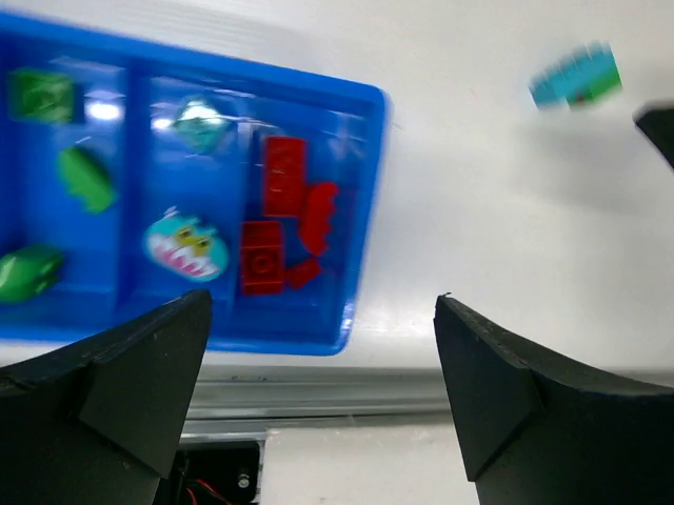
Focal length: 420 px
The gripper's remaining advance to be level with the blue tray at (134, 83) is 201 mm.
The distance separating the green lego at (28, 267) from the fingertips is 257 mm.
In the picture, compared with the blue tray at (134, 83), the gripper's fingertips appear lower.
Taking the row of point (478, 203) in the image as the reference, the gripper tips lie below it.
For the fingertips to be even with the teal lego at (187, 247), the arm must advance 125 mm.
